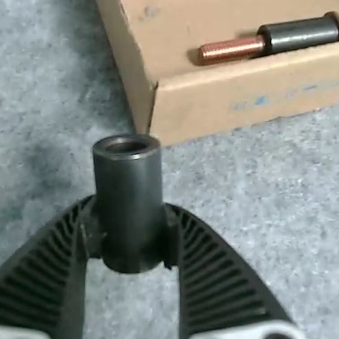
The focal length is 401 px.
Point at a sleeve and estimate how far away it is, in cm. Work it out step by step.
Position in the image: (128, 187)
Edges: (125, 134), (134, 272)
Apparent size = sqrt((134 - 125)^2 + (272 - 134)^2) = 138 px
Real size: about 3.9 cm
Distance = focal length * real size / apparent size = 401 * 3.9 / 138 = 11.3 cm
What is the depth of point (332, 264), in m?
0.159
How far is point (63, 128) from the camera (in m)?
0.172
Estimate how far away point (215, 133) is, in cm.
17.8
